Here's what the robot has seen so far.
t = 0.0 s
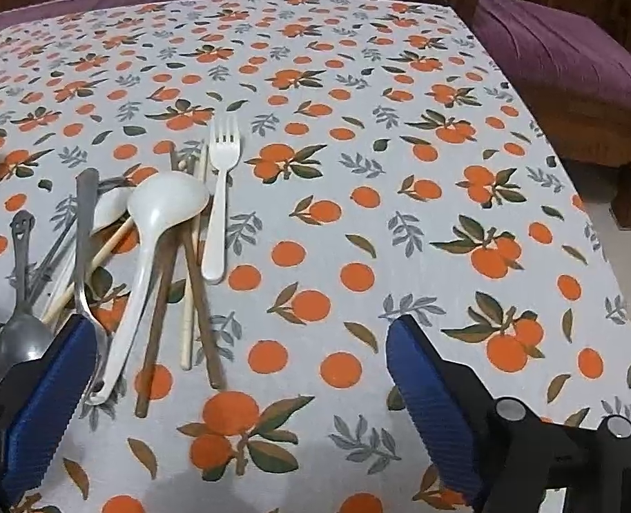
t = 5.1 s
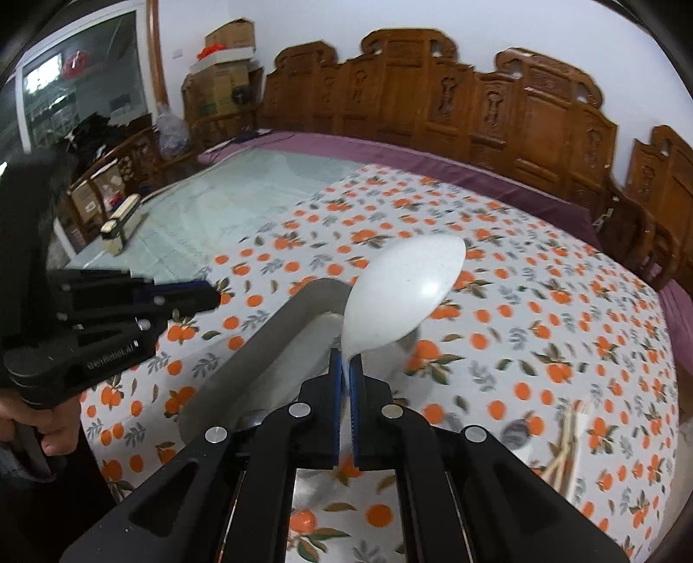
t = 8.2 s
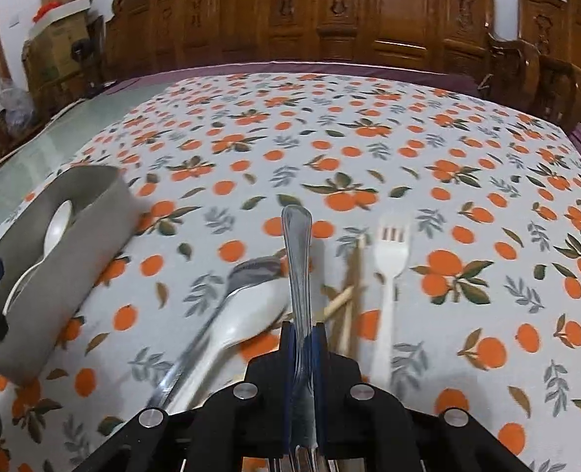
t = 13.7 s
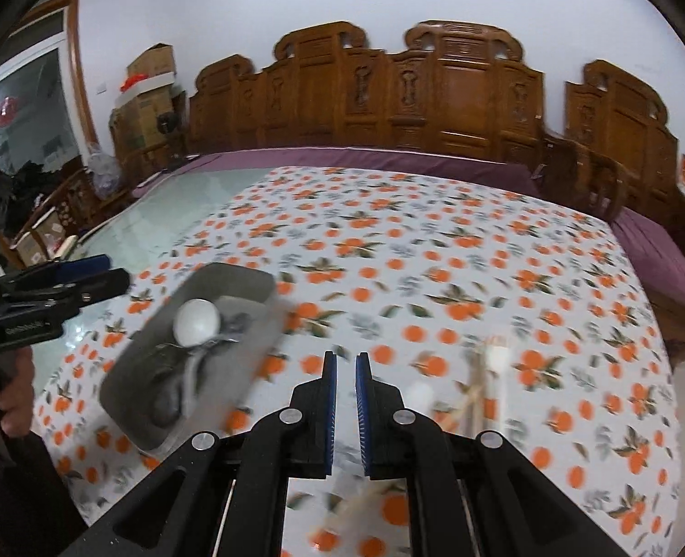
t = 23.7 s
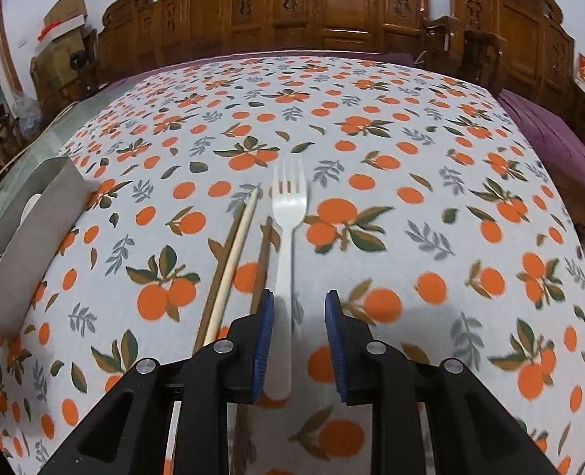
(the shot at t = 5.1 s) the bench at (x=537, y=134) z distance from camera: 75.2 centimetres
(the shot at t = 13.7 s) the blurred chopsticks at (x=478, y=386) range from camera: 21.8 centimetres
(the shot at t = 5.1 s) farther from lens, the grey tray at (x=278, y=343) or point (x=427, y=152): point (x=427, y=152)
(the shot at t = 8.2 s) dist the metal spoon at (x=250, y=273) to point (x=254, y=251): 2.7 centimetres
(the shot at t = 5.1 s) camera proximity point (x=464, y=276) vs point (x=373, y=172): point (x=464, y=276)
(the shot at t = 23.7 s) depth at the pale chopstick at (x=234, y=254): 16.2 centimetres
